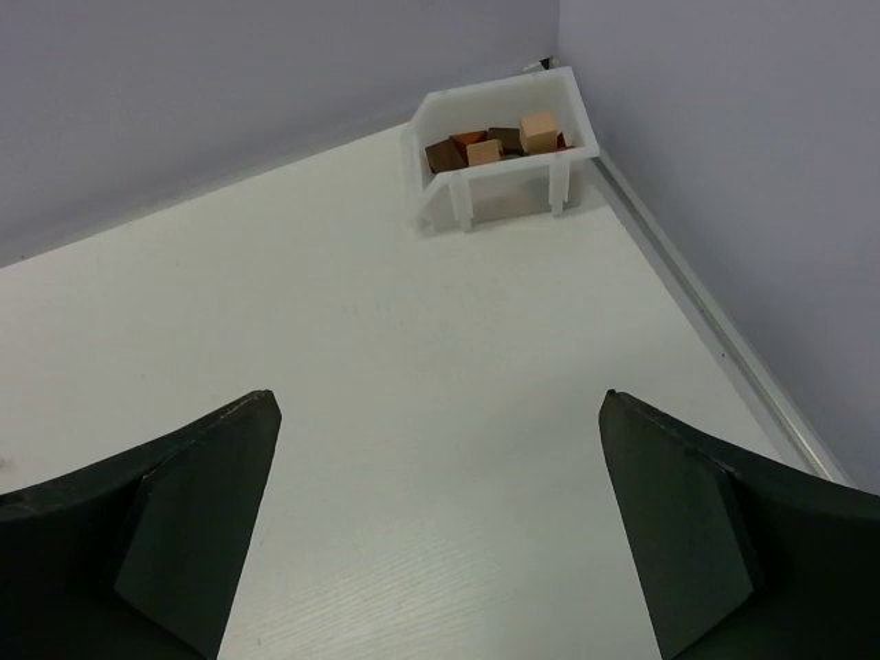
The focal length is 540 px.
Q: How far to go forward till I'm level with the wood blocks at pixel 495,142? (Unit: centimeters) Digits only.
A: 39.1
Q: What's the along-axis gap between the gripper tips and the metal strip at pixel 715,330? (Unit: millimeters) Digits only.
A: 223
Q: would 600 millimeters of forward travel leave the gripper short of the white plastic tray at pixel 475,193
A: No
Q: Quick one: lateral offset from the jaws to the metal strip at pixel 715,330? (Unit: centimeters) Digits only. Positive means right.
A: 24.0
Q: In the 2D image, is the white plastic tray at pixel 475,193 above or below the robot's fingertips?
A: Above
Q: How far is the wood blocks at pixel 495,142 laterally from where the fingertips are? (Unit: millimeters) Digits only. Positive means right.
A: 55
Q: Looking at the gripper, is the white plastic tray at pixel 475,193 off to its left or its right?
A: right
